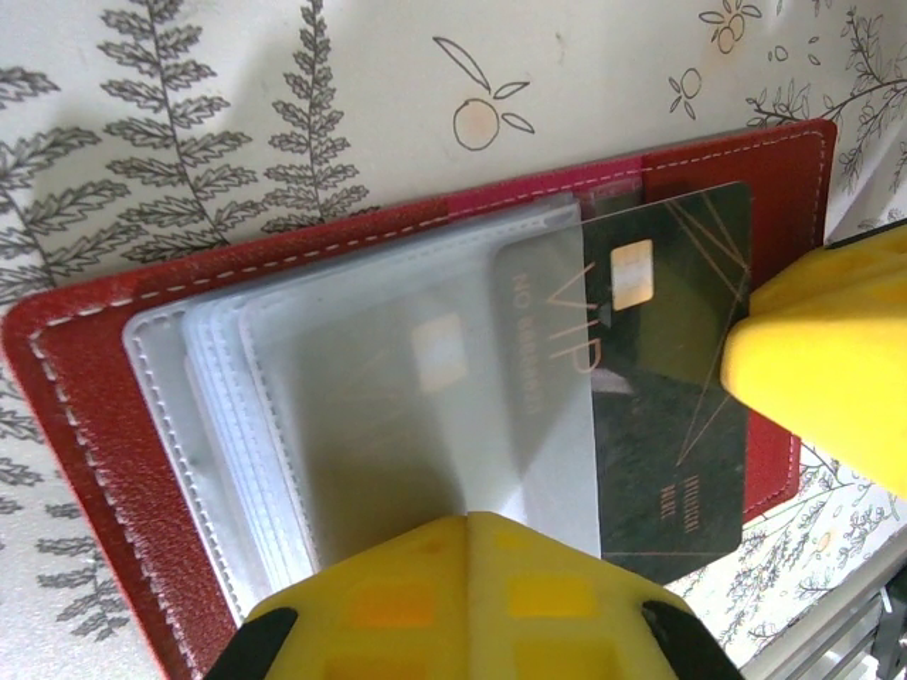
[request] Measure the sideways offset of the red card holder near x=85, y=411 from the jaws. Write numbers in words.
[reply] Left forty-eight millimetres.
